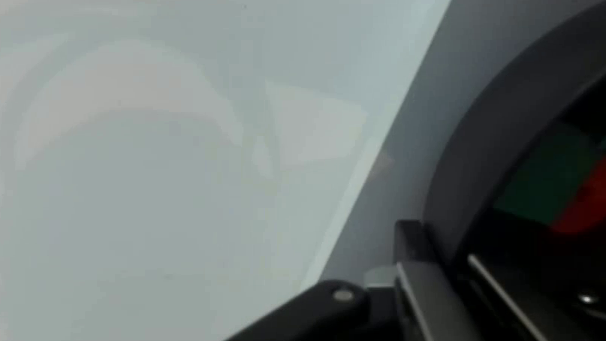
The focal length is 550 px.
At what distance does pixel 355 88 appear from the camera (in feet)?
0.827

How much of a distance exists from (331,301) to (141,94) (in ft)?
0.468

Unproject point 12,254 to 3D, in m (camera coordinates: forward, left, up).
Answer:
(0.250, 0.129, -0.038)

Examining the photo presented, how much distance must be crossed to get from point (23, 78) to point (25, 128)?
0.070 feet

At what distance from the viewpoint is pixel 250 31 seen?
22.6 centimetres

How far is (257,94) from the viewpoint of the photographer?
0.241m

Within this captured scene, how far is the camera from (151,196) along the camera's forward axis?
25.4 centimetres

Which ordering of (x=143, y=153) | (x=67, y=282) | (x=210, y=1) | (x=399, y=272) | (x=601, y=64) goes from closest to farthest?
(x=601, y=64)
(x=399, y=272)
(x=210, y=1)
(x=143, y=153)
(x=67, y=282)

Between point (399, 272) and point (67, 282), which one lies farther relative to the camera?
point (67, 282)

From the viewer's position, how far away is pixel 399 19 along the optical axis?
240mm

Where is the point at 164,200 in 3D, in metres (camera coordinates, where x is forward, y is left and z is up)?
(0.257, 0.063, -0.014)

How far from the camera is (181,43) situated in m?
0.221

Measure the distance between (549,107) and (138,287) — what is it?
0.224 metres

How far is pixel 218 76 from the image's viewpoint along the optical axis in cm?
23.2

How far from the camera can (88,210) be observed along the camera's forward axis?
24.9 centimetres

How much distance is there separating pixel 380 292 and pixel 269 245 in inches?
6.48

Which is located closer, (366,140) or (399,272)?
(399,272)
